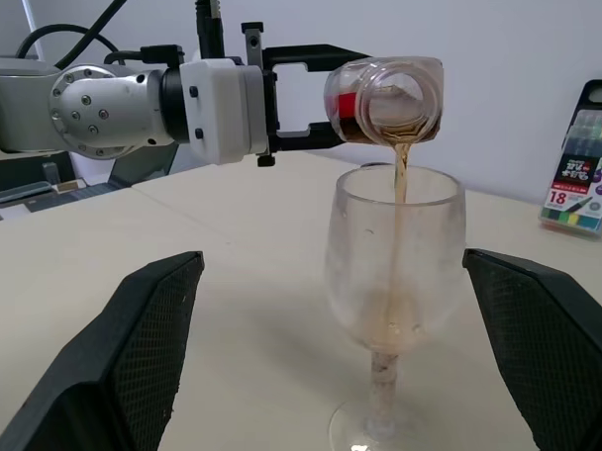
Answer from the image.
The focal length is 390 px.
### How much deeper does the spot at pixel x=550, y=179 sit in the image than the spot at pixel x=311, y=342? Answer in a sentence.
Relative to the spot at pixel x=311, y=342, the spot at pixel x=550, y=179 is further back by 0.247 m.

### How much deeper does the spot at pixel x=262, y=362 sit in the image than the spot at pixel x=20, y=101? Answer in a sentence.
Relative to the spot at pixel x=20, y=101, the spot at pixel x=262, y=362 is further back by 0.098 m.

### How much deeper does the spot at pixel x=201, y=49 sit in the image than the spot at pixel x=587, y=296? Answer in a sentence.
Relative to the spot at pixel x=587, y=296, the spot at pixel x=201, y=49 is further back by 0.138 m.

### How much deeper does the drink seen at x=401, y=177 sit in the image than the spot at pixel x=163, y=266? Answer in a sentence.
Relative to the spot at pixel x=163, y=266, the drink seen at x=401, y=177 is further back by 0.113 m.

